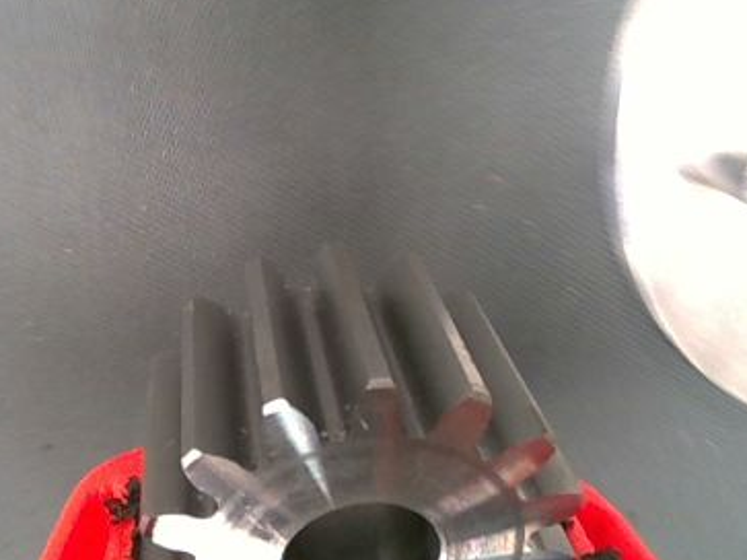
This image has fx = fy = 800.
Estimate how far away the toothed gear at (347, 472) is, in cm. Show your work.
Physical span ≈ 4.0 cm
Edges: (149, 462), (576, 484)
Apparent span = √((576 − 149)² + (484 − 462)²) = 428 px
Distance from the camera = focal length × physical span ÷ apparent span = 800 × 4.0 ÷ 428 = 7.5 cm
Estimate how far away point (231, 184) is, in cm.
13.7
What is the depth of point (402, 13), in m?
0.126
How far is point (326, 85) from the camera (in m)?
0.131
